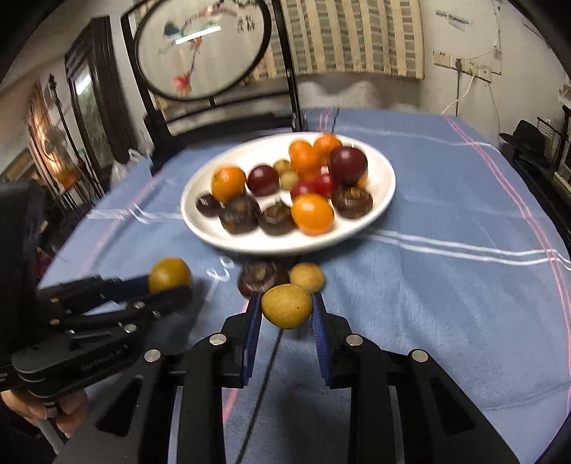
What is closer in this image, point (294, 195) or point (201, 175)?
point (294, 195)

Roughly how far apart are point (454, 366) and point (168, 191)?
446mm

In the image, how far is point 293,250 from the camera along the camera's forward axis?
0.534 feet

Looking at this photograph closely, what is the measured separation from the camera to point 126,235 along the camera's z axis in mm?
273

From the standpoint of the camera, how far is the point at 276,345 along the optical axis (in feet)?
0.483

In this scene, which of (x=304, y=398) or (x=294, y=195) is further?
(x=294, y=195)

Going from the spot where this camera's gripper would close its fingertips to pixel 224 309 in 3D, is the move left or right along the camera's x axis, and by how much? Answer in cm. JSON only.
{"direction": "left", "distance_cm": 5.4}

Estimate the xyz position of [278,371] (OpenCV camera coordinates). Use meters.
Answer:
(-0.006, 0.089, 0.133)

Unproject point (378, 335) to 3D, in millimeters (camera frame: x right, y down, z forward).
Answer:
(66, 66, 138)

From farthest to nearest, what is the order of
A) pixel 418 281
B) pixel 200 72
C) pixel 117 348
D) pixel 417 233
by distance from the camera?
pixel 200 72
pixel 417 233
pixel 418 281
pixel 117 348

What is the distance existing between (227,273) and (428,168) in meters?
0.319

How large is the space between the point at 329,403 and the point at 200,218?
21.8 centimetres

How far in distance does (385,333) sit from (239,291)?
0.116 meters

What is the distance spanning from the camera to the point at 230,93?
0.870 metres

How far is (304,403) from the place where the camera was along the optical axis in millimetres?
114

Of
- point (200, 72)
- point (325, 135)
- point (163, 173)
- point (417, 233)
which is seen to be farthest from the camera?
point (163, 173)

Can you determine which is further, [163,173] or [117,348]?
[163,173]

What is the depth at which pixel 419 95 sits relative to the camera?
714mm

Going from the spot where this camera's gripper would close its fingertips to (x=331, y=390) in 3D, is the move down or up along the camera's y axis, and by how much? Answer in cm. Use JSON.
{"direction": "down", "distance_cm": 5.9}

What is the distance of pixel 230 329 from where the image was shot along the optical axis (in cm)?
8.7

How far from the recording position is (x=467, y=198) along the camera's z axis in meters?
0.216

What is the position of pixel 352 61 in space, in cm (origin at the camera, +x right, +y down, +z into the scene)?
(28.4, -78.2, 67.8)

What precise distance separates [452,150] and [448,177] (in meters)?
0.119

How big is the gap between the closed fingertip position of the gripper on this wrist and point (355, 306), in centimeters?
6.0

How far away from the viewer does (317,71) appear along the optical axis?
719 millimetres

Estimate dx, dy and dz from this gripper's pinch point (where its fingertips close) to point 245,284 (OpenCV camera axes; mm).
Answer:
(-34, -4, 41)

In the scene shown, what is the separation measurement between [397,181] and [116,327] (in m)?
0.325
